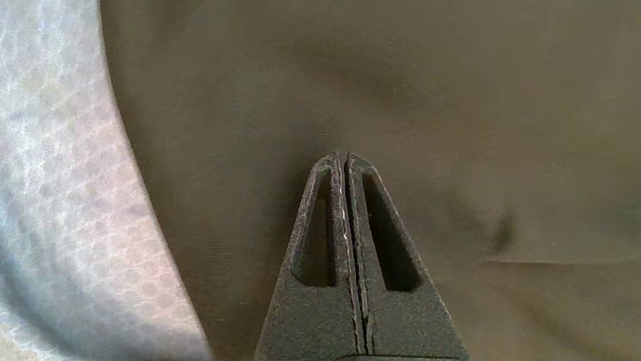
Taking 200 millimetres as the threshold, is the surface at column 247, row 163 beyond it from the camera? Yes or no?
no

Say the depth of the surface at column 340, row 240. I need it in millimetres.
93 millimetres

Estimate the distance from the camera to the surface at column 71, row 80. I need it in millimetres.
134 millimetres

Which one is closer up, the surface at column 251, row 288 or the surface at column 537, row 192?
the surface at column 251, row 288

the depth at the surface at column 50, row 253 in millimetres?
150 millimetres

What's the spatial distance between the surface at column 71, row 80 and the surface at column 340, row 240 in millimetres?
112 millimetres

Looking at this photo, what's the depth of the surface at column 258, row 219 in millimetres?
119 millimetres

